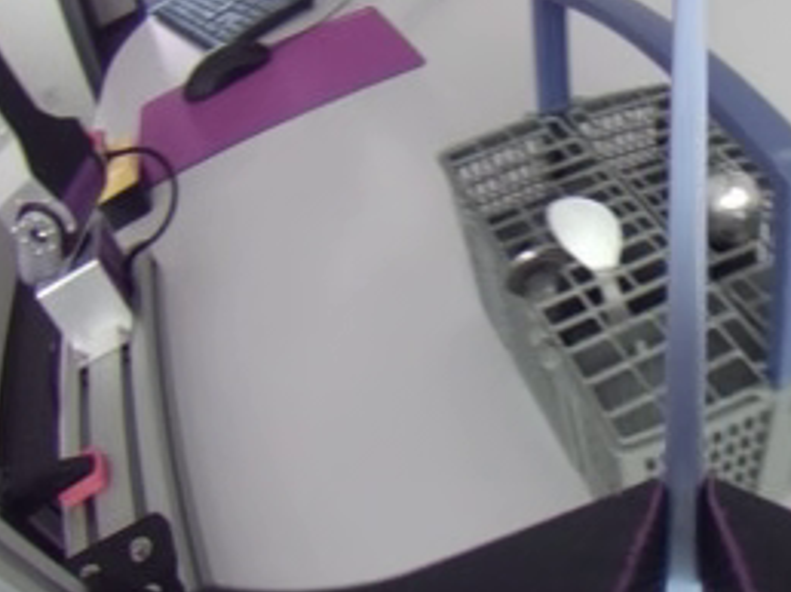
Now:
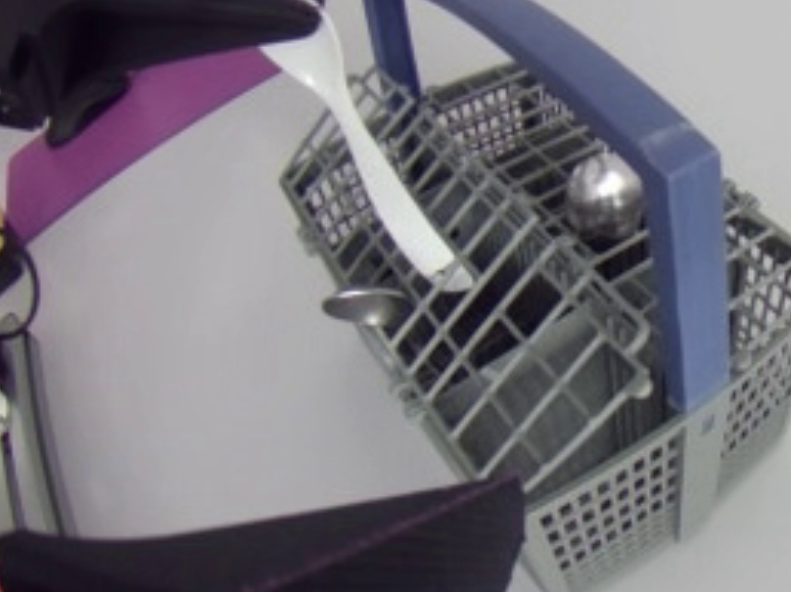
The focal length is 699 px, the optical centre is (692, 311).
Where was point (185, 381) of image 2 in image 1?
[308, 327]
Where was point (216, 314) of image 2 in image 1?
[345, 272]
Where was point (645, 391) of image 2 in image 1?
[747, 363]
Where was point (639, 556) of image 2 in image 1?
hidden
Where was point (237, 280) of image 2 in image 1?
[368, 246]
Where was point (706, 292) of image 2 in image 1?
out of view
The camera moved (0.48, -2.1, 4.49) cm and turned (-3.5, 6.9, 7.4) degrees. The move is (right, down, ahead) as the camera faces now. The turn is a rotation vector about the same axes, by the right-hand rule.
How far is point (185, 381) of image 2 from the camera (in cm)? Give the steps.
Match in image 1: (308, 327)
Lens distortion: too large to triangulate
Estimated depth ≈ 34.8 cm
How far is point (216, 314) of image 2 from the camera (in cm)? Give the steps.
Match in image 1: (345, 272)
Lens distortion: too large to triangulate
Estimated depth ≈ 38.2 cm
